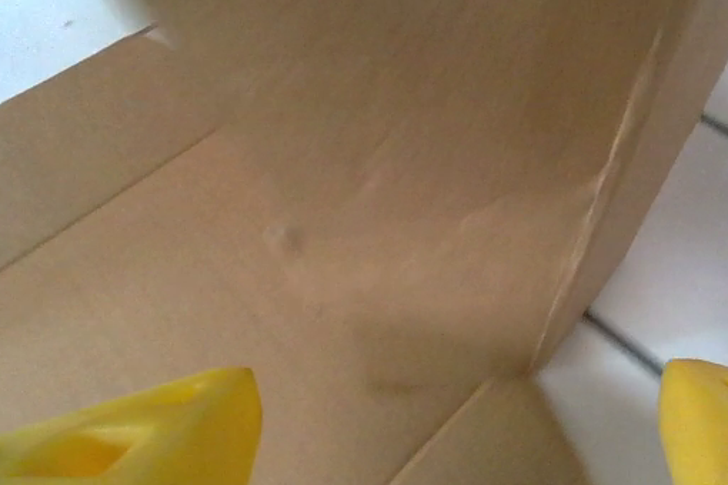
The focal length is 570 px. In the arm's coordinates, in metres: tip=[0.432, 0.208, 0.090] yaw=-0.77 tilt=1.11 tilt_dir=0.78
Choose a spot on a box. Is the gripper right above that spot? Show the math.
Box: pixel (518, 66)
Where the gripper would land: (448, 479)
Gap right in the picture ~ 0.005 m
Gap up in the picture ~ 0.020 m
Picture right, in the arm's axes = (cos(yaw), sin(yaw)) = (cos(-0.77), sin(-0.77)) = (0.718, -0.696)
Picture up, in the arm's axes = (-sin(yaw), cos(yaw)) = (0.696, 0.718)
Move = gap right * picture right + gap up * picture up = 0.005 * (0.718, -0.696) + 0.020 * (0.696, 0.718) = (0.018, 0.011) m
Goal = tip + move = (0.432, 0.208) + (0.018, 0.011) = (0.450, 0.219) m
Length of the move = sqrt(0.018**2 + 0.011**2) = 0.021 m
Lined up (within 0.02 m)? 0.021 >= 0.02, so no
